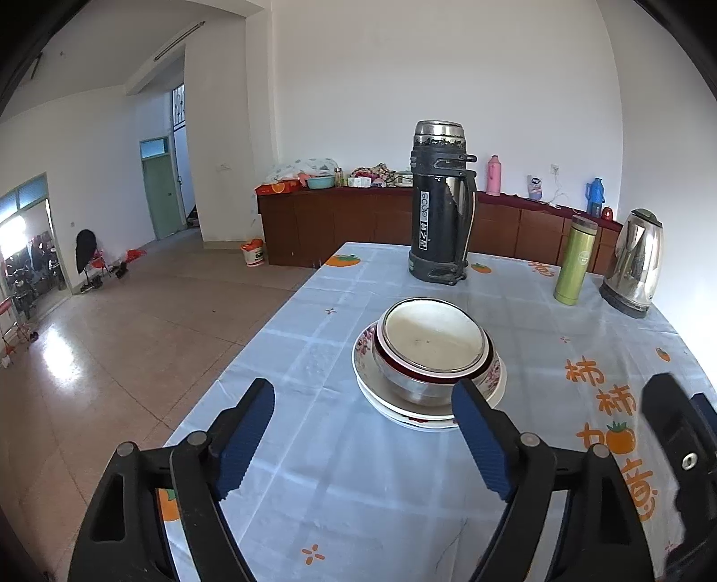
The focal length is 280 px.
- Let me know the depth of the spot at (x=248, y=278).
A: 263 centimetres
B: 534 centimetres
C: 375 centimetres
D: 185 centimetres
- A
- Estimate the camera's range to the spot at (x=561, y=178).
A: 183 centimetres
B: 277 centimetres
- A
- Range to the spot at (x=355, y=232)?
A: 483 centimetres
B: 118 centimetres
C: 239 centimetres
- C
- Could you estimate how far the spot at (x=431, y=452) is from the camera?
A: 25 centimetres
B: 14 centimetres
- A
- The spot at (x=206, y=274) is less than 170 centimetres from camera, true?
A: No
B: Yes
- A
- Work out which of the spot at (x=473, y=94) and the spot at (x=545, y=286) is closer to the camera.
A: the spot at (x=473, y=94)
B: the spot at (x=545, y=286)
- B
